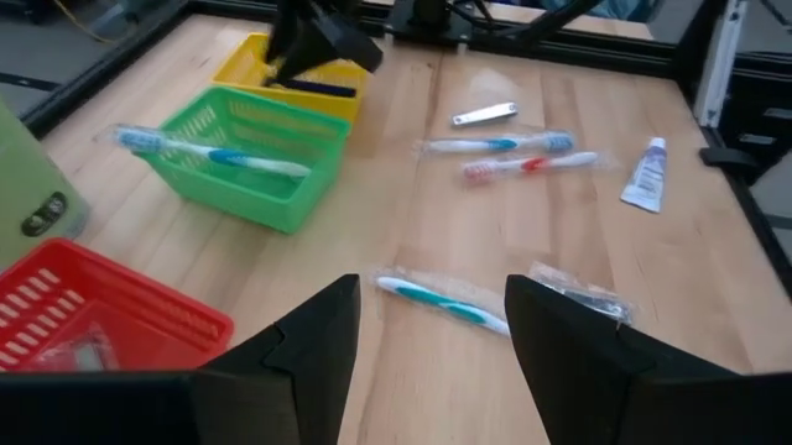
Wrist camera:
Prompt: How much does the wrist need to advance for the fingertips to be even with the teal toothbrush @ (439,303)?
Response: 7.0 inches

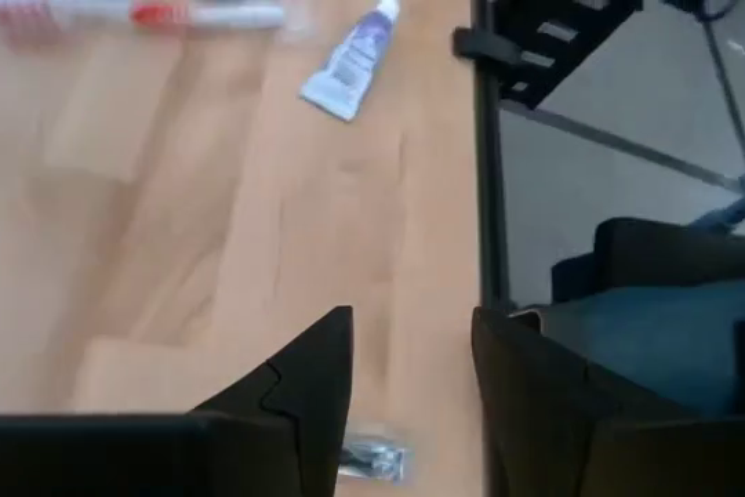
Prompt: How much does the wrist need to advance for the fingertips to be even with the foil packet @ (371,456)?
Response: 2.6 inches

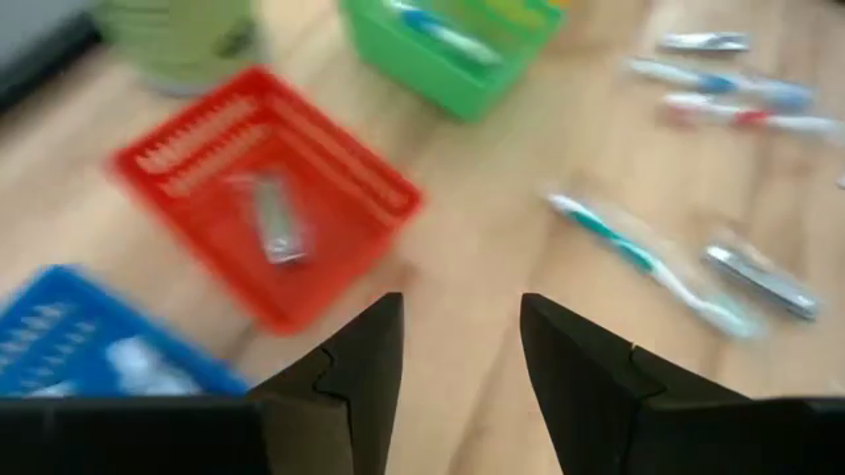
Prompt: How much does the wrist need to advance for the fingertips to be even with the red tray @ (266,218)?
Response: 6.9 inches

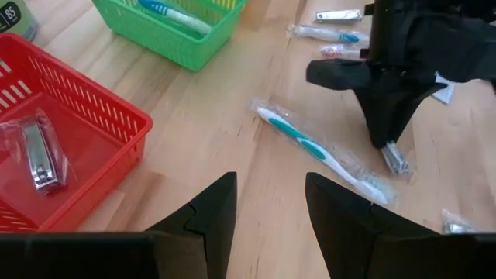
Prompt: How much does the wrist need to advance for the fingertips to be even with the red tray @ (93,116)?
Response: 4.8 inches

